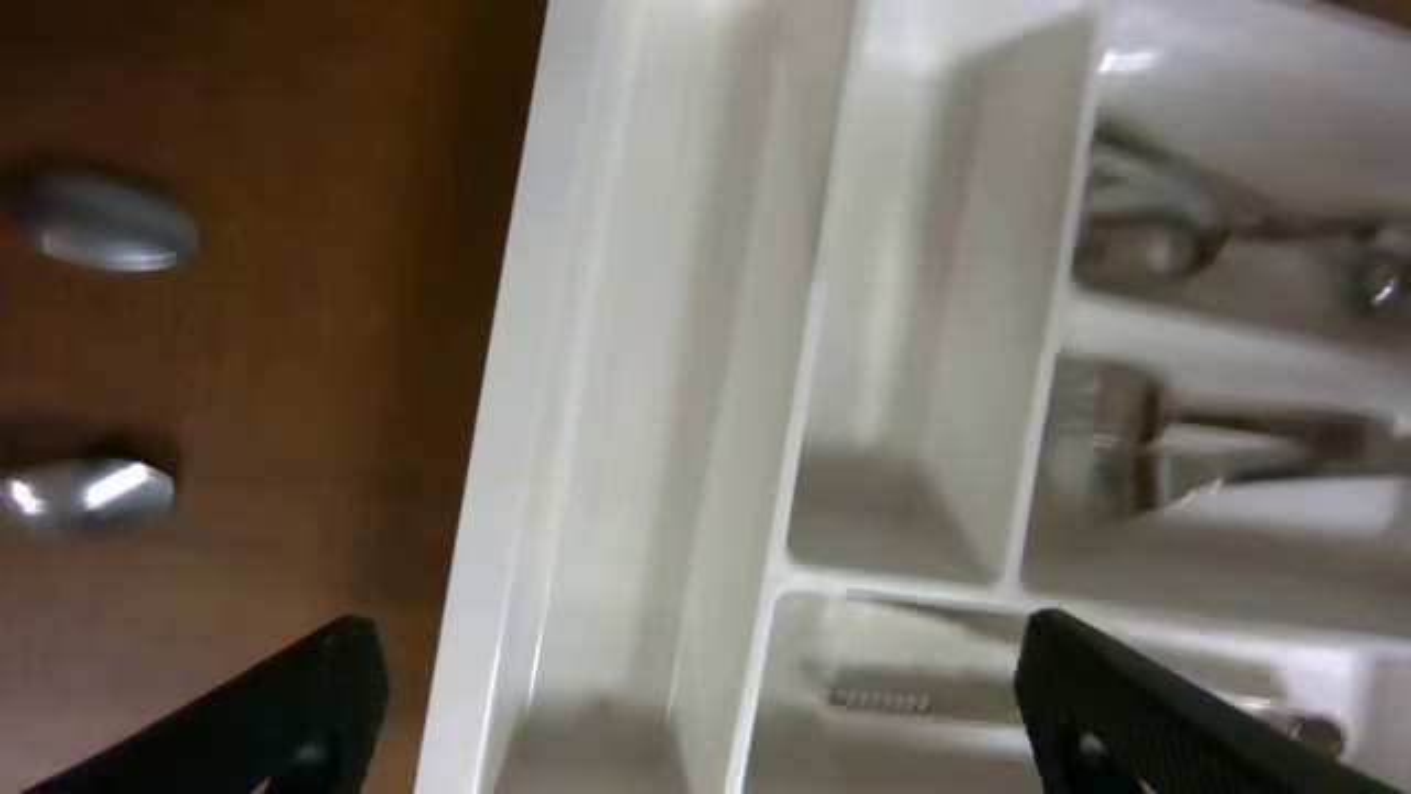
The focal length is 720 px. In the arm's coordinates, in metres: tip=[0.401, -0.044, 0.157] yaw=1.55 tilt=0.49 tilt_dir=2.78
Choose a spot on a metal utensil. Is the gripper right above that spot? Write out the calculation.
Metal utensil: pixel (104, 221)
Where the gripper would land: (622, 495)
Error right in the image ≈ -0.165 m
Error up in the image ≈ 0.090 m
Image right, in the arm's axes = (cos(yaw), sin(yaw)) = (cos(1.55), sin(1.55)) = (0.021, 1.000)
Image up, in the arm's axes = (-sin(yaw), cos(yaw)) = (-1.000, 0.021)
Move = error right · image right + error up · image up = -0.165 · (0.021, 1.000) + 0.090 · (-1.000, 0.021) = (-0.093, -0.163) m
New position = tip + move = (0.401, -0.044) + (-0.093, -0.163) = (0.308, -0.207) m
Distance to move = √((-0.093)² + (-0.163)²) = 0.188 m
Lined up (within 0.02 m)? 0.188 ≥ 0.02, so no
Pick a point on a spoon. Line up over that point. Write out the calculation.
Spoon: pixel (71, 495)
Where the gripper would land: (622, 495)
Error right in the image ≈ -0.174 m
Error up in the image ≈ 0.002 m
Image right, in the arm's axes = (cos(yaw), sin(yaw)) = (cos(1.55), sin(1.55)) = (0.021, 1.000)
Image up, in the arm's axes = (-sin(yaw), cos(yaw)) = (-1.000, 0.021)
Move = error right · image right + error up · image up = -0.174 · (0.021, 1.000) + 0.002 · (-1.000, 0.021) = (-0.006, -0.174) m
New position = tip + move = (0.401, -0.044) + (-0.006, -0.174) = (0.395, -0.218) m
Distance to move = √((-0.006)² + (-0.174)²) = 0.174 m
Lined up before the move (within 0.02 m)? 0.174 ≥ 0.02, so no
